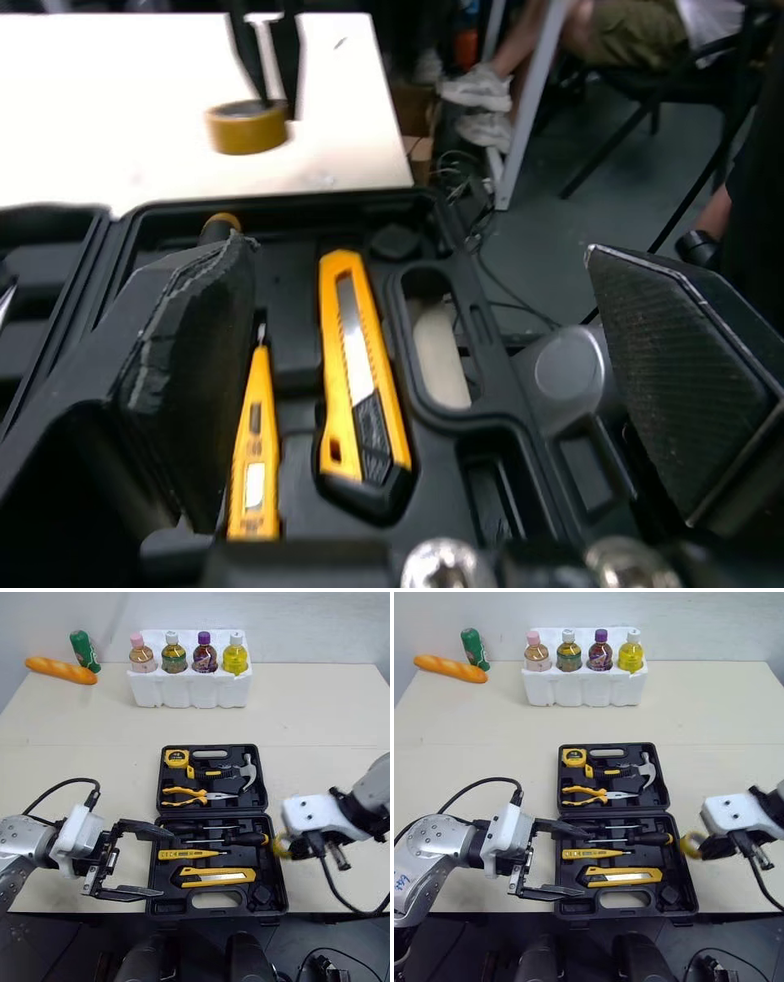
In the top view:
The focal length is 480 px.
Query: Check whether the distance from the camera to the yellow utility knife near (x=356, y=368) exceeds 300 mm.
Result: no
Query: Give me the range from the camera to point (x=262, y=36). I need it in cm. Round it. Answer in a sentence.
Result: Point (x=262, y=36) lies at roughly 25 cm from the camera.
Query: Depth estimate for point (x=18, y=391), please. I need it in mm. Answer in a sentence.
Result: The z-distance from the camera to point (x=18, y=391) is 200 mm.
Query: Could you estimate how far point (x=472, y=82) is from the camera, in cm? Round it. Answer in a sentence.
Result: The z-distance from the camera to point (x=472, y=82) is 141 cm.
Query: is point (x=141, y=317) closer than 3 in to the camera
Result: yes
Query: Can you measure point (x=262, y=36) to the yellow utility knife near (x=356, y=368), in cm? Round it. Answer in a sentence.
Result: Measured in 3D, the distance from point (x=262, y=36) to the yellow utility knife near (x=356, y=368) is 18 cm.
